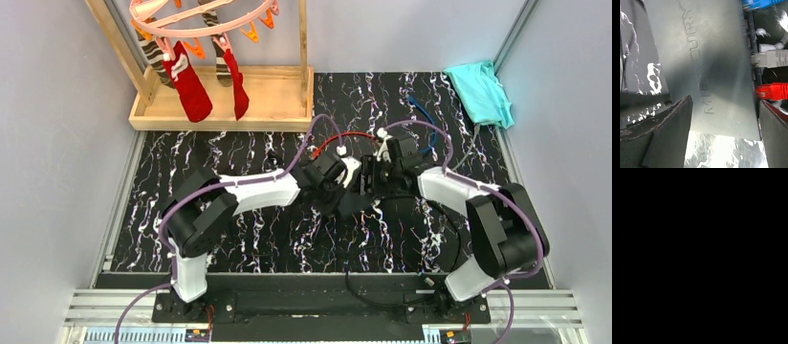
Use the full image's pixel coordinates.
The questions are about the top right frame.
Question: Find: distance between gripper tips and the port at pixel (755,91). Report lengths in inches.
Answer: The Euclidean distance from the gripper fingertips to the port at pixel (755,91) is 1.2in.

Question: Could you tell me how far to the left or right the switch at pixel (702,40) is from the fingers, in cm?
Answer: The arm's lateral step to align the jaws with the switch at pixel (702,40) is 1.8cm to the left.

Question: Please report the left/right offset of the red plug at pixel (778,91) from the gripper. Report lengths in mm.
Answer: The arm's lateral step to align the jaws with the red plug at pixel (778,91) is 43mm to the right.

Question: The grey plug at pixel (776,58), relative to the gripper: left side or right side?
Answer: To center on the grey plug at pixel (776,58), the arm must translate right.

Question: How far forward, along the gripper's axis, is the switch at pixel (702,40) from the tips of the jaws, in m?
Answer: Ignoring sideways offset, the switch at pixel (702,40) is ahead of the fingertips along the approach axis by 0.041m.

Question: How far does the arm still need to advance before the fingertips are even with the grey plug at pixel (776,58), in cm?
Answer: Counting only the direction the gripper points, the grey plug at pixel (776,58) is ahead of the jaw tips by 1.8cm.

